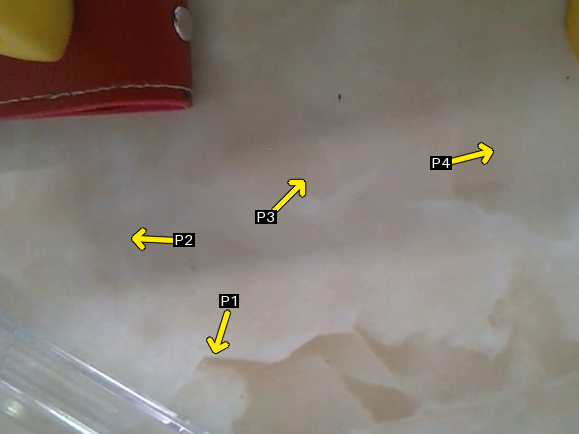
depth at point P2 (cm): 11.6
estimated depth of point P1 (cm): 11.2
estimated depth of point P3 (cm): 10.6
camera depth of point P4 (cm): 9.6
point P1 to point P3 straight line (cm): 4.1
